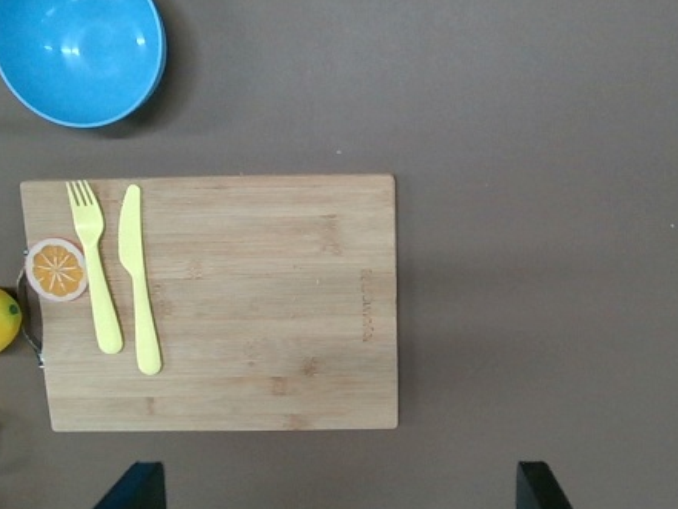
1. Depth reading at pixel (x=512, y=389)? Round it.
~56 cm.
2. Depth reading at pixel (x=405, y=405)? Round it.
~57 cm.
3. Depth reading at pixel (x=492, y=157)? Round it.
~52 cm.
